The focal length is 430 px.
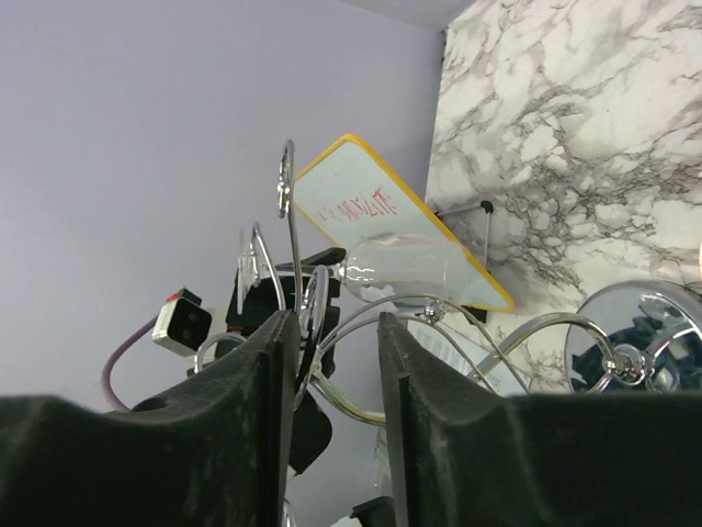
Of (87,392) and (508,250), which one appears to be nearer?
(508,250)

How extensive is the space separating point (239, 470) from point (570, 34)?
57.2 cm

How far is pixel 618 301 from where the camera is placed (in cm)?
38.9

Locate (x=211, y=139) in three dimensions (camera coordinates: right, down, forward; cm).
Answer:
(-23.3, -20.6, 69.7)

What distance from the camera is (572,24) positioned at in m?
0.488

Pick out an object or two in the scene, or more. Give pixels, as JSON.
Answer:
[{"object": "rack", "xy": [289, 209]}]

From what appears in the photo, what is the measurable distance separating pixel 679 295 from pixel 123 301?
71.2cm

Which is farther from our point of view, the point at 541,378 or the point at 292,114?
the point at 292,114

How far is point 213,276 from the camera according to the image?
0.718 m

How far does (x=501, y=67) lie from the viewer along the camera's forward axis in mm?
602

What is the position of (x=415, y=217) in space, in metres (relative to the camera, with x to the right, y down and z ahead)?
(0.067, -0.054, 0.474)

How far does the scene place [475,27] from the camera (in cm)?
67.3

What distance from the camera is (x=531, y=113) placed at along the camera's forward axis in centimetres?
53.6

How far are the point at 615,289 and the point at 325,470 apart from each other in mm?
641

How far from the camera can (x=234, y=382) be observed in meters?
0.087

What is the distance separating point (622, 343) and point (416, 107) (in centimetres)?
58.6

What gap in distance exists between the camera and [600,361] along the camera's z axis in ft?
1.275

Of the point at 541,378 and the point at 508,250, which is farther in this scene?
the point at 508,250
